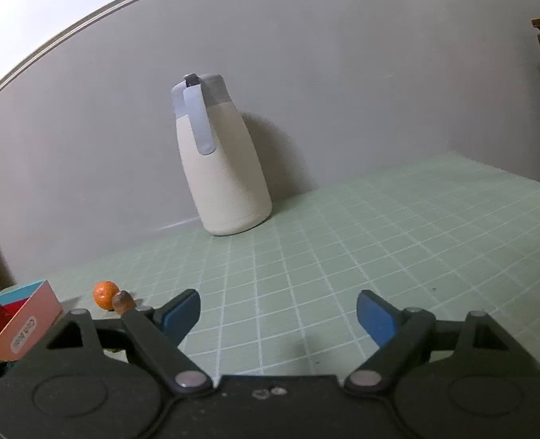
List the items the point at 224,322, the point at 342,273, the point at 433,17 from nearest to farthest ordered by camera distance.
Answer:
the point at 224,322, the point at 342,273, the point at 433,17

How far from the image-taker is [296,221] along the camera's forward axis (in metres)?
0.47

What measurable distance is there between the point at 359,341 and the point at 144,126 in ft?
1.85

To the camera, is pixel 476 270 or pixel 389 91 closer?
pixel 476 270

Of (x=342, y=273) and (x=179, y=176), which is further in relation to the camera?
(x=179, y=176)

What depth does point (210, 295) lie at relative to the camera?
0.33 meters

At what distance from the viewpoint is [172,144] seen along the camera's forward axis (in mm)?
575

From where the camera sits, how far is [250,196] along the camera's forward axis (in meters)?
0.49

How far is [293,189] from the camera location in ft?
2.00

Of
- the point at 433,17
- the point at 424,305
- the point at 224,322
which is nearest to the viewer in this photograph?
the point at 424,305

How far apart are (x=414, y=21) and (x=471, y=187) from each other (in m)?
0.41

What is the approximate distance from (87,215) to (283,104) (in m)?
0.51

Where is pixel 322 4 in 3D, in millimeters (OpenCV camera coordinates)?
(105, -449, 494)

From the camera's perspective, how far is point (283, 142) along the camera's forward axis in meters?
0.58

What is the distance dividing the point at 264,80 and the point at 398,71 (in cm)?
28.9

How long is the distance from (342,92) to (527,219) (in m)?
0.43

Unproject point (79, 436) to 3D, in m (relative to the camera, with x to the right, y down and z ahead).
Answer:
(-0.034, 0.037, 0.033)

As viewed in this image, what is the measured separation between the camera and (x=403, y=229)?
341 mm

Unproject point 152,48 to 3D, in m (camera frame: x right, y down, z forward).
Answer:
(-0.249, -0.357, 0.511)

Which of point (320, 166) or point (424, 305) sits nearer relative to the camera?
point (424, 305)

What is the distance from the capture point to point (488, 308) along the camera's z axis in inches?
6.88

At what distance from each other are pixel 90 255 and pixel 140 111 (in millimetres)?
371

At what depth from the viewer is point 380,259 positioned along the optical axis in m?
0.30
